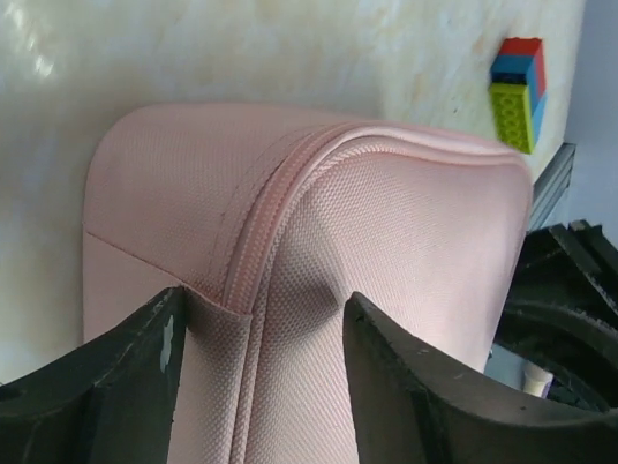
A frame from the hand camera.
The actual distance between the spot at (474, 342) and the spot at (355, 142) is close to 0.155 meters.
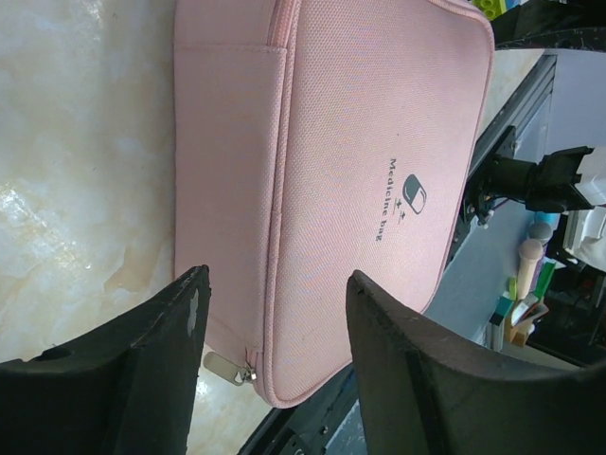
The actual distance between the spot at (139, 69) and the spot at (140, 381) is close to 0.194 meters.
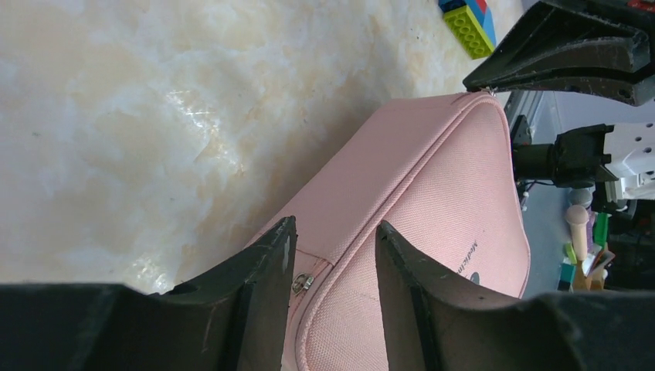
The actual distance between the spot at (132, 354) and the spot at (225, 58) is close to 0.227 meters.
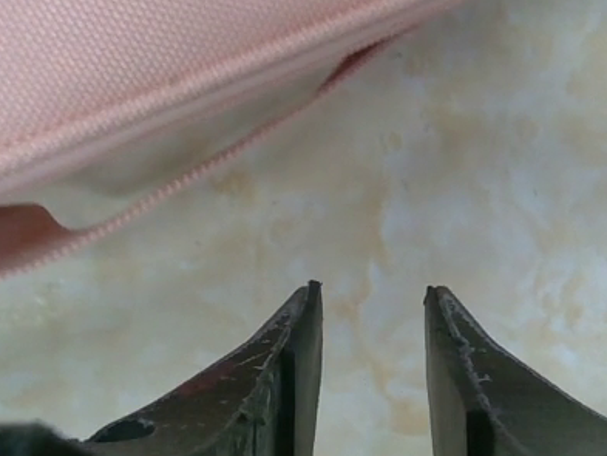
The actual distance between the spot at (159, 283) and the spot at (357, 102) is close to 0.094 meters.
